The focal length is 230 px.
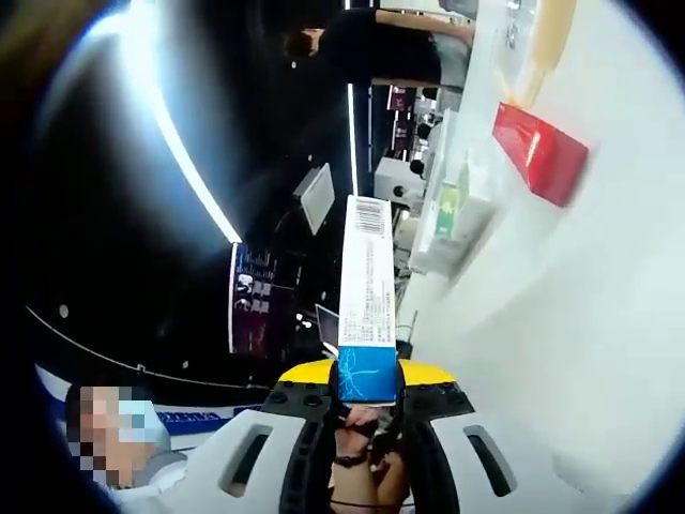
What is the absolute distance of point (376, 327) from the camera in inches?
4.53

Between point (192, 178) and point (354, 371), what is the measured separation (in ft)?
6.246

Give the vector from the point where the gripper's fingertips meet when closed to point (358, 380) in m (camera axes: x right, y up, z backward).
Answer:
(-0.013, -0.003, 0.031)

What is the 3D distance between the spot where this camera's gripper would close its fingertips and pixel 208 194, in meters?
2.017

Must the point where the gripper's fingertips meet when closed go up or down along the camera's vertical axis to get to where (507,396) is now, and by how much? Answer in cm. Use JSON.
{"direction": "down", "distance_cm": 2.7}

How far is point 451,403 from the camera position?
0.066 meters

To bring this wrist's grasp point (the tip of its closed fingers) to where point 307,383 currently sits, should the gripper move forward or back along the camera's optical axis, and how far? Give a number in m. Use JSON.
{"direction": "back", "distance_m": 0.046}

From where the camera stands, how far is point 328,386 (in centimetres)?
8.1

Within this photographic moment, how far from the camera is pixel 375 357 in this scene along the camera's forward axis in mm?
104

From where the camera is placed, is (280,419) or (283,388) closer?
(280,419)

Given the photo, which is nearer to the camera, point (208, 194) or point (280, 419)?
point (280, 419)

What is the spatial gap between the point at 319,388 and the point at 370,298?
59 mm

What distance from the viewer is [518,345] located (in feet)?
0.360

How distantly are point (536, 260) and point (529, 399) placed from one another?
8.7cm

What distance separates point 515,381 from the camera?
0.096 meters

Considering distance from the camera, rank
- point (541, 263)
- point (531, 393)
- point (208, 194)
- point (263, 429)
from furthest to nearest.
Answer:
point (208, 194) > point (541, 263) > point (531, 393) > point (263, 429)

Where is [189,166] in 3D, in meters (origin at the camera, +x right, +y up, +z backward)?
(-1.301, 0.702, -1.231)

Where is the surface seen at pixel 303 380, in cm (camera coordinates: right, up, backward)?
(-2.5, -5.2, -8.4)

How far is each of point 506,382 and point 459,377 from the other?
87 millimetres

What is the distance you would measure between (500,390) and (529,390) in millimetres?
32

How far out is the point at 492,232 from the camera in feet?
0.705

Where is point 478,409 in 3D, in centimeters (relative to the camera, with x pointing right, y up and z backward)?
(8.5, -10.9, -12.1)

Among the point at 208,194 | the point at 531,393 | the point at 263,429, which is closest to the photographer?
the point at 263,429

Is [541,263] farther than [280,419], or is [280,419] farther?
[541,263]

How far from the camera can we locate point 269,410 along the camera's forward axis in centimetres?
6.1

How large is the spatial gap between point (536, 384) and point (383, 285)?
106 millimetres

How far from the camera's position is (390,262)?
13.9 centimetres
